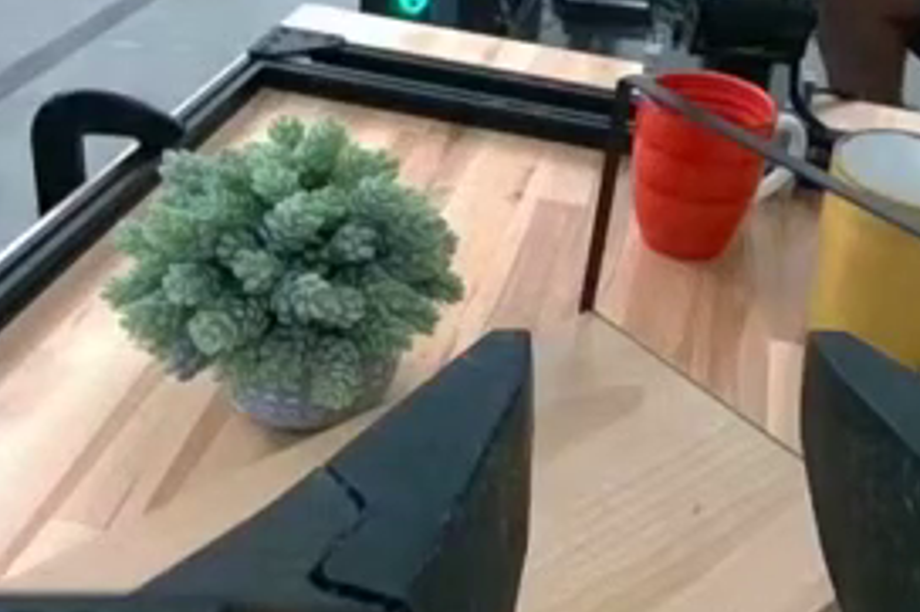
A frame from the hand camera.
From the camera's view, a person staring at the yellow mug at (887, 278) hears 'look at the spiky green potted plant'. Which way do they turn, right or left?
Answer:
left
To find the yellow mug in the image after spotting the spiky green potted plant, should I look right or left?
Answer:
right
